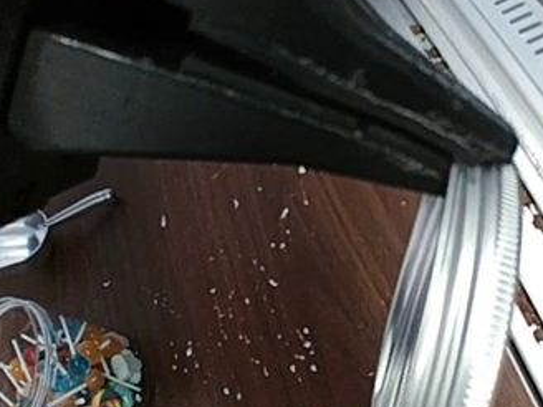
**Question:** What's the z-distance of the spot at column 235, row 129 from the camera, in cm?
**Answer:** 8.0

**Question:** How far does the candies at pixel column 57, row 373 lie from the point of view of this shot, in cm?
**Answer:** 31.0

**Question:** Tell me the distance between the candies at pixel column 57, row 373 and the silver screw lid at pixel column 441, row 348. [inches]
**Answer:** 11.7

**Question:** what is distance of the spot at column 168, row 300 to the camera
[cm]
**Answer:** 38.8

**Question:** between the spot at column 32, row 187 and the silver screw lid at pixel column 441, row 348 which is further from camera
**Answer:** spot at column 32, row 187

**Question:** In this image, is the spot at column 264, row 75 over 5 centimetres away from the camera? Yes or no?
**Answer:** yes

